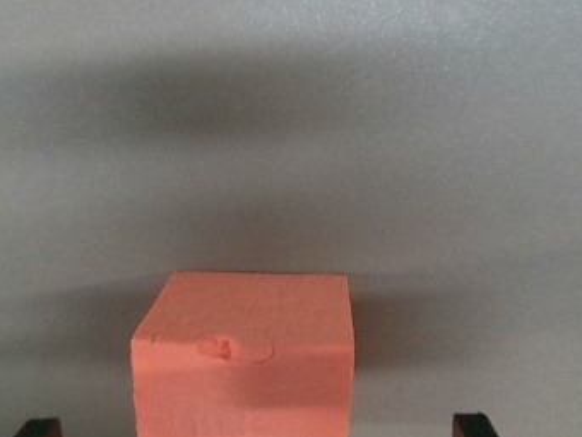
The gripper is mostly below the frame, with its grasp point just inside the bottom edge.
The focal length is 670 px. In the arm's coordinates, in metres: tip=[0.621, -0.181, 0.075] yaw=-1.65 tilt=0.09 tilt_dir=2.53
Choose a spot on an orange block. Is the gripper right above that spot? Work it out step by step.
Orange block: pixel (243, 403)
Where the gripper would land: (265, 402)
Offset right in the image ≈ -0.006 m
Offset up in the image ≈ 0.000 m
Image right, in the arm's axes = (cos(yaw), sin(yaw)) = (cos(-1.65), sin(-1.65)) = (-0.079, -0.997)
Image up, in the arm's axes = (-sin(yaw), cos(yaw)) = (0.997, -0.079)
Move = offset right × image right + offset up × image up = -0.006 × (-0.079, -0.997) + 0.000 × (0.997, -0.079) = (0.000, 0.006) m
Target = tip + move = (0.621, -0.181) + (0.000, 0.006) = (0.621, -0.175) m
Distance to move = √(0.000² + 0.006²) = 0.006 m
Lined up (within 0.02 m)? 0.006 < 0.02, so yes
